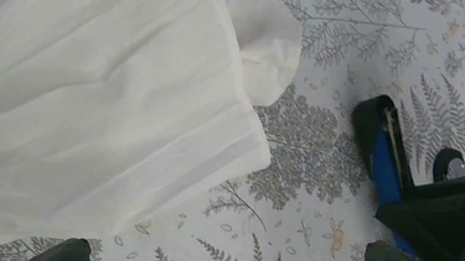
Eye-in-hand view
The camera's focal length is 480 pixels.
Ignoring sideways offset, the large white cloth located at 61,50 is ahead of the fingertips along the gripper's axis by 5 inches.
